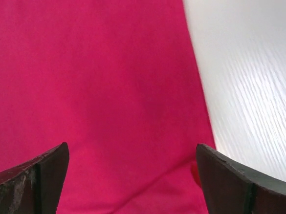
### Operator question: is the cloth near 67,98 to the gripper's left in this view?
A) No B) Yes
B

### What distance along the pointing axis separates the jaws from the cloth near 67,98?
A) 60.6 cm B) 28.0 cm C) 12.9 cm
C

